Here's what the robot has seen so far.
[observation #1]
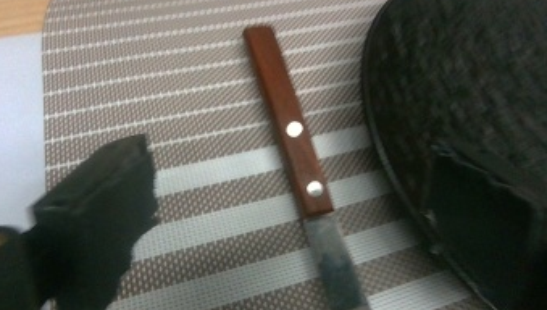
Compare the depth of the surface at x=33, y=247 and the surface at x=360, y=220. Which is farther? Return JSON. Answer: {"estimate": "surface at x=360, y=220"}
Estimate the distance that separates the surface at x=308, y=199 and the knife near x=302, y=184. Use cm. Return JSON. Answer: {"estimate_cm": 0.6}
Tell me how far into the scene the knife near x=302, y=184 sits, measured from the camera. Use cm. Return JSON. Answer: {"estimate_cm": 13.6}
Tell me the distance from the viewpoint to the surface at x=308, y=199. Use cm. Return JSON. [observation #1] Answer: {"estimate_cm": 13.4}
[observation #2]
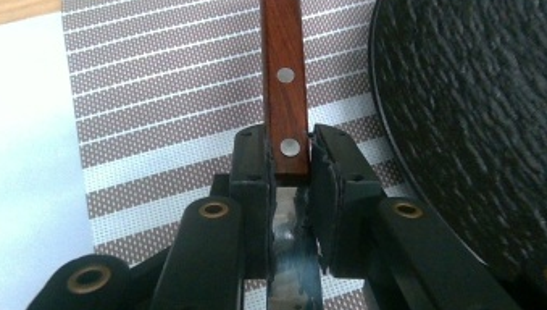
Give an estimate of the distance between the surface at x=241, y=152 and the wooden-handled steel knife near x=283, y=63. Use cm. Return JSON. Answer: {"estimate_cm": 3.2}
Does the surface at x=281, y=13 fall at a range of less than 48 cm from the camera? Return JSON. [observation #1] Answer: {"estimate": true}
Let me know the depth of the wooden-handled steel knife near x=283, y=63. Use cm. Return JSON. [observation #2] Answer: {"estimate_cm": 10.4}
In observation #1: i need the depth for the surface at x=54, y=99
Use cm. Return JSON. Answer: {"estimate_cm": 15.2}
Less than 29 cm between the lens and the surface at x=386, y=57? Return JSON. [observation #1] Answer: {"estimate": true}
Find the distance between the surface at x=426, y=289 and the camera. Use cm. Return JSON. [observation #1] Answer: {"estimate_cm": 13.3}
